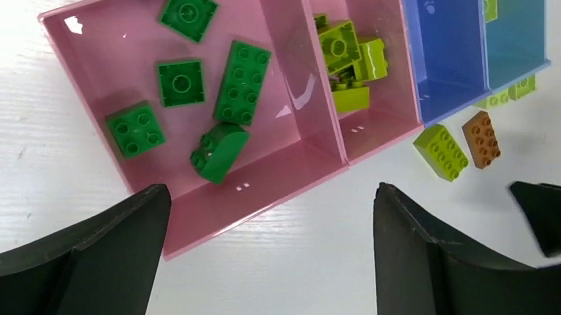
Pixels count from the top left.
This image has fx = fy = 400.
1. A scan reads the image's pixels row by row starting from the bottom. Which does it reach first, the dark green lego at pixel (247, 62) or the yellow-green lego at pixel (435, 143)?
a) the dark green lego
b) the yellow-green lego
b
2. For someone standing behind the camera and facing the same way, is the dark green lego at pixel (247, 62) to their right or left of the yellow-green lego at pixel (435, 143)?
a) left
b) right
a
